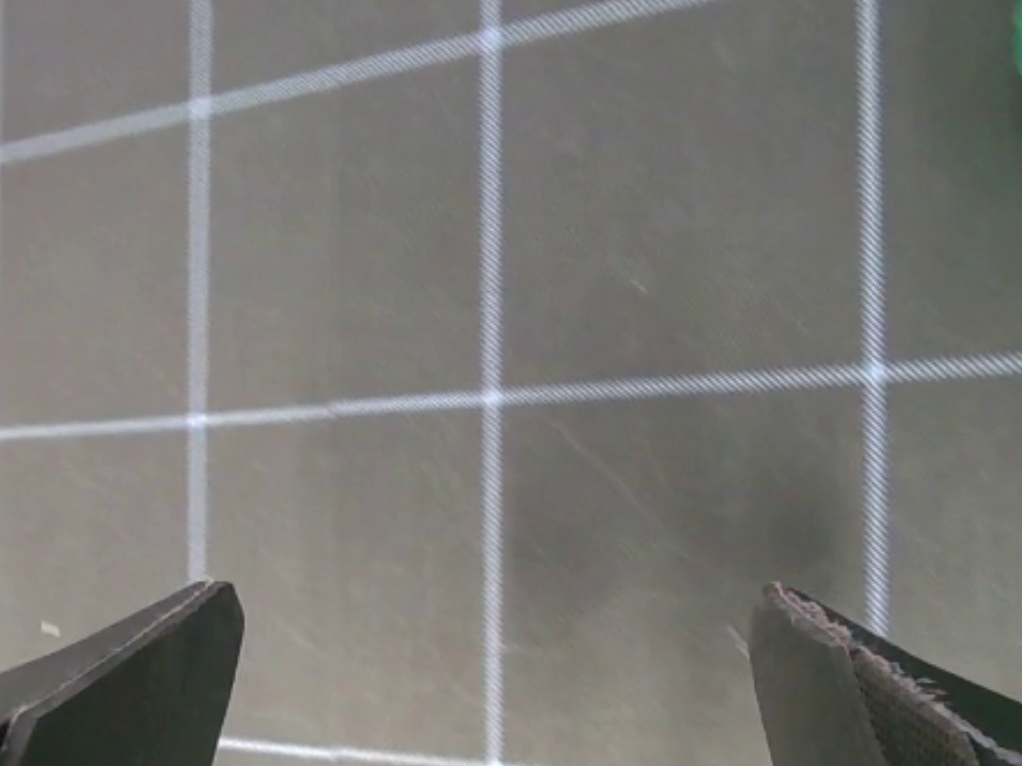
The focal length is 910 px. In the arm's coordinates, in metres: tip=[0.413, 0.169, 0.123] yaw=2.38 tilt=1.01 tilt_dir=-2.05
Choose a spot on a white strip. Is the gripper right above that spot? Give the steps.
White strip: pixel (296, 86)
Going straight down, the gripper lands at: (650, 601)
Gap right in the image ≈ -0.114 m
Gap up in the image ≈ 0.166 m
Image right, in the arm's axes = (cos(yaw), sin(yaw)) = (cos(2.38), sin(2.38)) = (-0.724, 0.690)
Image up, in the arm's axes = (-sin(yaw), cos(yaw)) = (-0.690, -0.724)
Move = gap right × image right + gap up × image up = -0.114 × (-0.724, 0.690) + 0.166 × (-0.690, -0.724) = (-0.032, -0.199) m
New position = tip + move = (0.413, 0.169) + (-0.032, -0.199) = (0.381, -0.030) m
Length of the move = √((-0.032)² + (-0.199)²) = 0.202 m
Lined up (within 0.02 m)? 0.202 ≥ 0.02, so no
